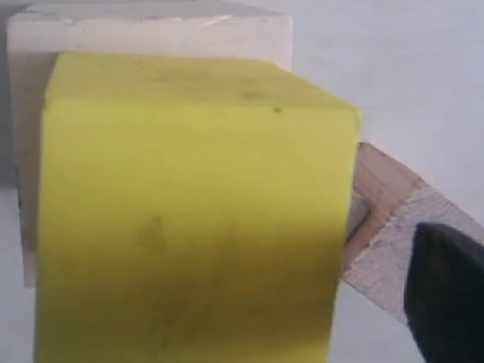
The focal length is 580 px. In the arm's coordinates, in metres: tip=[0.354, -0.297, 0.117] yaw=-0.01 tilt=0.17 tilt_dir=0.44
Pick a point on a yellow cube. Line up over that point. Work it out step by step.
Yellow cube: at (196, 185)
Spot straight below the gripper: (187, 261)
Offset right in the image ~ 0.000 m
Offset up in the image ~ 0.021 m
Image right, in the arm's axes = (cos(yaw), sin(yaw)) = (cos(-0.01), sin(-0.01)) = (1.000, -0.010)
Image up, in the arm's axes = (-sin(yaw), cos(yaw)) = (0.010, 1.000)
Move = offset right * image right + offset up * image up = 0.000 * (1.000, -0.010) + 0.021 * (0.010, 1.000) = (0.000, 0.021) m
Target = tip + move = (0.354, -0.297) + (0.000, 0.021) = (0.354, -0.276) m
Distance to move = sqrt(0.000**2 + 0.021**2) = 0.021 m
Lined up before moving (within 0.02 m)? 0.021 >= 0.02, so no
